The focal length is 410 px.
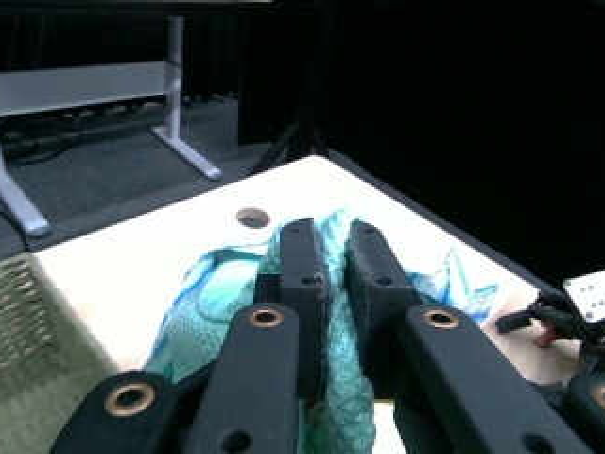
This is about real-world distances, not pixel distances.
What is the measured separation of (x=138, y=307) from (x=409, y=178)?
4.445ft

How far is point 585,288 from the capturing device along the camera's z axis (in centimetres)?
42.4

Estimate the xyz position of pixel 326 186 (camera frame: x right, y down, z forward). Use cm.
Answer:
(4.0, -7.0, 71.5)

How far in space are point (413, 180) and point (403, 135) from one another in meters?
0.179

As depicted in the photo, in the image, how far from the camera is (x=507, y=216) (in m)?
1.391

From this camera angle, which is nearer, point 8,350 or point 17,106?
point 8,350

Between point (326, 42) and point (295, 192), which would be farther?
point (326, 42)

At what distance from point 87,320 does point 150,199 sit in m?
1.321

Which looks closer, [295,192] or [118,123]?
[295,192]

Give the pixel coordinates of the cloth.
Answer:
[212,292]

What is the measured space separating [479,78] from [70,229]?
146.3 centimetres

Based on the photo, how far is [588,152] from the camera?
1168mm

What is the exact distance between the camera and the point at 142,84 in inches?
70.67

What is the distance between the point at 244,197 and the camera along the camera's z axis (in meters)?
0.635

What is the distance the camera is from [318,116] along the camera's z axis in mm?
1808

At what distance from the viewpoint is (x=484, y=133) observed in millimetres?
1353

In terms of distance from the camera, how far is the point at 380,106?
5.267ft

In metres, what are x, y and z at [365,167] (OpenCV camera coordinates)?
(0.269, -0.255, 1.765)
